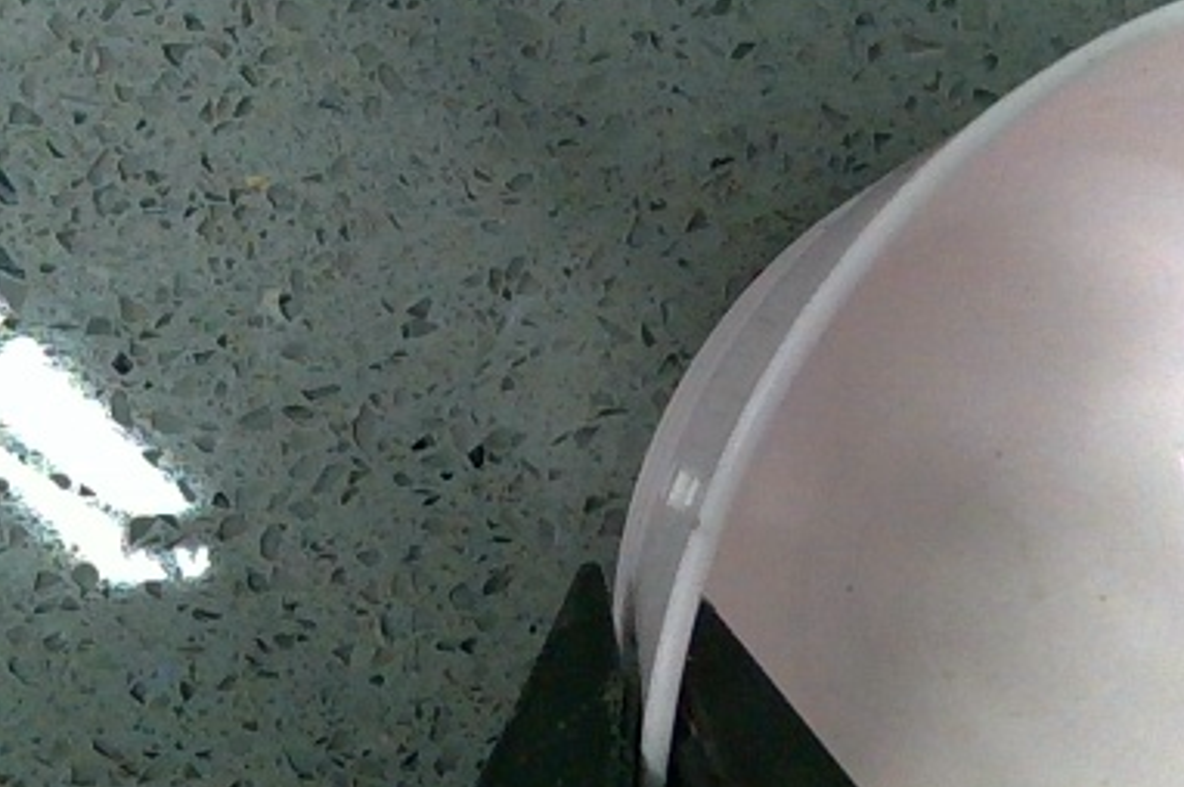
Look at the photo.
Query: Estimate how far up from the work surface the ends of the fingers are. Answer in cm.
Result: about 3.0 cm
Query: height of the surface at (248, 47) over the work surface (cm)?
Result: about 0.0 cm
